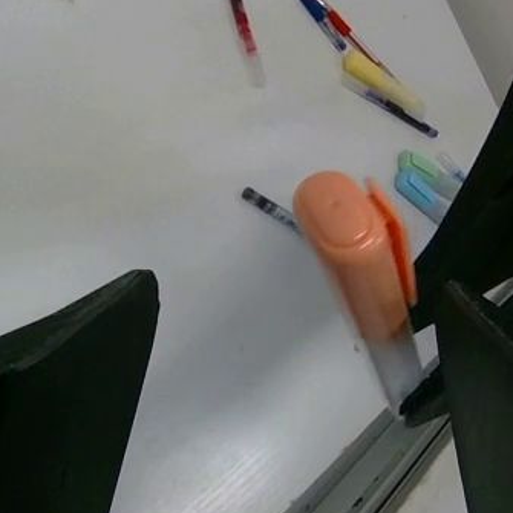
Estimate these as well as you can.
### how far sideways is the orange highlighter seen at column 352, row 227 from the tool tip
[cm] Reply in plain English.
Best guess: 1.3 cm to the right.

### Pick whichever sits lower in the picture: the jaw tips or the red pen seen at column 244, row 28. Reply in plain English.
The jaw tips are lower in the picture.

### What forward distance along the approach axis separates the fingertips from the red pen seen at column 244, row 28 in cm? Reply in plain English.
Still 37.3 cm.

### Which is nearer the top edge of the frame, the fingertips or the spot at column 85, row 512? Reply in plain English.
The fingertips are closer to the top edge than the spot at column 85, row 512.

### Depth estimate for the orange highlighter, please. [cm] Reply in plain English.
It's 11.3 cm away.

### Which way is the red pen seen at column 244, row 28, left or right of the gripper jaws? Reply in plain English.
Left, no doubt.

